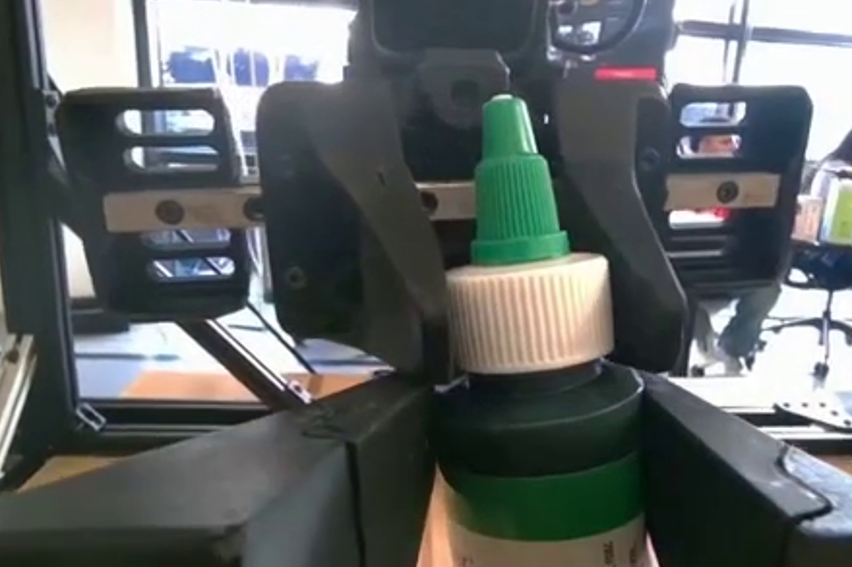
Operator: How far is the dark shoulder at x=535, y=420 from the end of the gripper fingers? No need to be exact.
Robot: 23 millimetres
